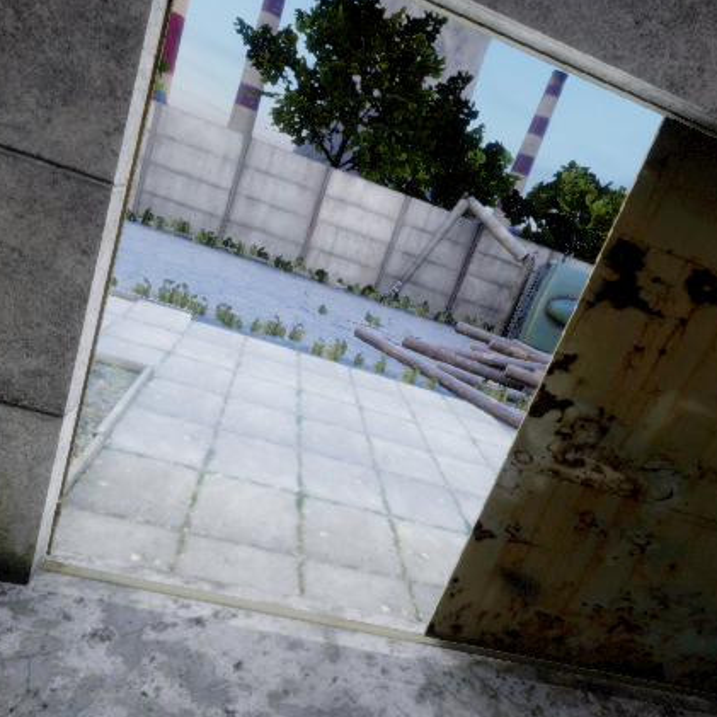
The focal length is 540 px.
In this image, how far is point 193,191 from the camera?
18514 millimetres

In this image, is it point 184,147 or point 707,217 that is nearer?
point 707,217

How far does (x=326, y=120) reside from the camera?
22.5 metres

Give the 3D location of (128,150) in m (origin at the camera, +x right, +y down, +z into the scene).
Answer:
(-1.18, -1.06, 2.81)

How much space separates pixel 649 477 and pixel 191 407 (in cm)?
497

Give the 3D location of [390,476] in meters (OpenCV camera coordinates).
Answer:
(0.40, 1.46, 6.75)

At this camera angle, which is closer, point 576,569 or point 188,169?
point 576,569

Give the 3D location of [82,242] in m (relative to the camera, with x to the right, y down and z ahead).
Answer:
(-1.41, -0.59, 2.80)

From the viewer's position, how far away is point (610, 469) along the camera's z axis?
3.83 m

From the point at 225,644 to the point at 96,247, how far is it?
99.8 inches

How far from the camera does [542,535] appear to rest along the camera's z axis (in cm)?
395

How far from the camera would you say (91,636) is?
3206 millimetres

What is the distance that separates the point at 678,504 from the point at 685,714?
181cm

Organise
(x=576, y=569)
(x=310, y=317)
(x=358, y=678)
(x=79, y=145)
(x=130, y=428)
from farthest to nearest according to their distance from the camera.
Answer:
(x=310, y=317) > (x=130, y=428) > (x=576, y=569) > (x=358, y=678) > (x=79, y=145)

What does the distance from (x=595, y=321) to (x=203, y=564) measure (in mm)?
3358

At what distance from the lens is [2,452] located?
10.2 ft

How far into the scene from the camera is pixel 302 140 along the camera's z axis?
22.1 m

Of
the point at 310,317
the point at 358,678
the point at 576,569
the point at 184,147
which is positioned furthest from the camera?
the point at 184,147

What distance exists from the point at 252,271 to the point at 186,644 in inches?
553

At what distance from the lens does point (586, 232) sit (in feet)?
73.7

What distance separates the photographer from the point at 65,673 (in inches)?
116

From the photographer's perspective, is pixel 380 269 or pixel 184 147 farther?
pixel 380 269

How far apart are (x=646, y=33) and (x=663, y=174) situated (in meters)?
0.80
